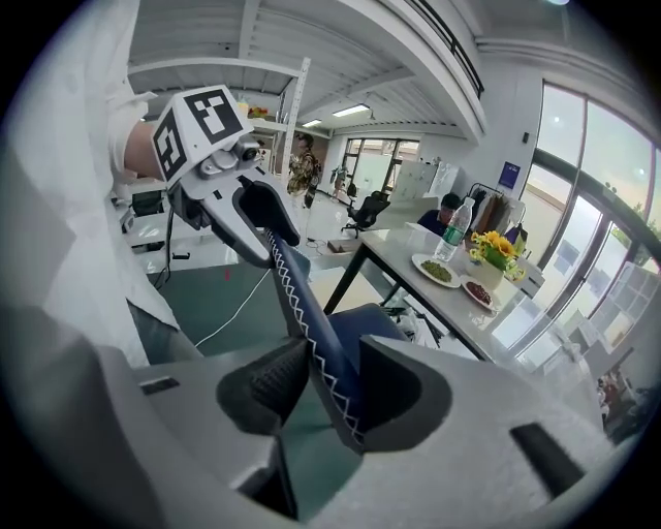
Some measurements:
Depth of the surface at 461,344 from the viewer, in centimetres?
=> The camera is 103.5cm from the surface at 461,344.
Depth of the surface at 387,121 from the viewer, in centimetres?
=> The camera is 337.0cm from the surface at 387,121.
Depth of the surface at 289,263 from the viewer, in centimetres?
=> The camera is 15.2cm from the surface at 289,263.
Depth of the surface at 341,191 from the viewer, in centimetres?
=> The camera is 576.5cm from the surface at 341,191.
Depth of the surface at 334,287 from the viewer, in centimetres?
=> The camera is 131.2cm from the surface at 334,287.
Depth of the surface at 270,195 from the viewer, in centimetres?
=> The camera is 18.7cm from the surface at 270,195.
